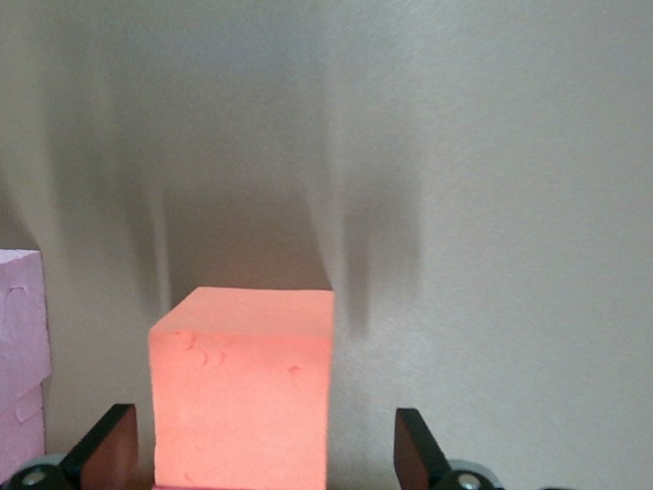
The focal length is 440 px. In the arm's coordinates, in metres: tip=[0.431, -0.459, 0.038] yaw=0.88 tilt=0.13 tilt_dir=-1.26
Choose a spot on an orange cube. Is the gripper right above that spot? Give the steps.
Orange cube: at (242, 387)
Spot straight below the gripper: (266, 430)
Offset right in the image ≈ -0.006 m
Offset up in the image ≈ 0.024 m
Image right, in the arm's axes = (cos(yaw), sin(yaw)) = (cos(0.88), sin(0.88)) = (0.637, 0.771)
Image up, in the arm's axes = (-sin(yaw), cos(yaw)) = (-0.771, 0.637)
Move = offset right * image right + offset up * image up = -0.006 * (0.637, 0.771) + 0.024 * (-0.771, 0.637) = (-0.022, 0.011) m
New position = tip + move = (0.431, -0.459) + (-0.022, 0.011) = (0.409, -0.448) m
Distance to move = sqrt((-0.022)^2 + 0.011^2) = 0.025 m
Lined up (within 0.02 m)? 0.025 >= 0.02, so no
